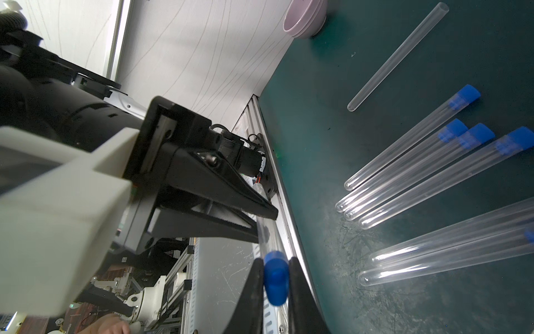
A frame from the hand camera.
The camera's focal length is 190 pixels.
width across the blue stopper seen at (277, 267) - 11 mm.
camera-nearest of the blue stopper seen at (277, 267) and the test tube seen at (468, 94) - The blue stopper.
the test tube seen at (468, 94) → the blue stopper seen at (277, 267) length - 241 mm.
